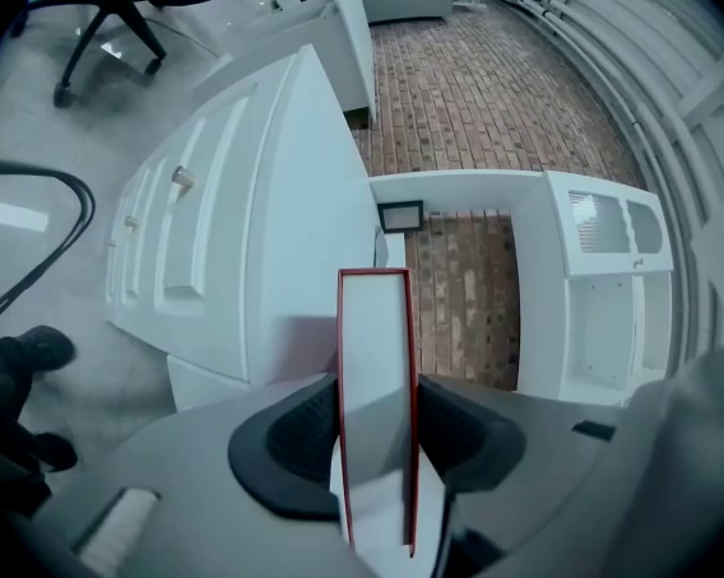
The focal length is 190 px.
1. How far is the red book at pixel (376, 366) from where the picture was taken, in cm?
9.3
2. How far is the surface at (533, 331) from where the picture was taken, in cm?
49.4
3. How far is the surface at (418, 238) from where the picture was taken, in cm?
74.8
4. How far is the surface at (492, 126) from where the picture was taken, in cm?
66.1
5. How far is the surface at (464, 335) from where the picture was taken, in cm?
69.0
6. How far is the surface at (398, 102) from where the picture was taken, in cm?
78.6
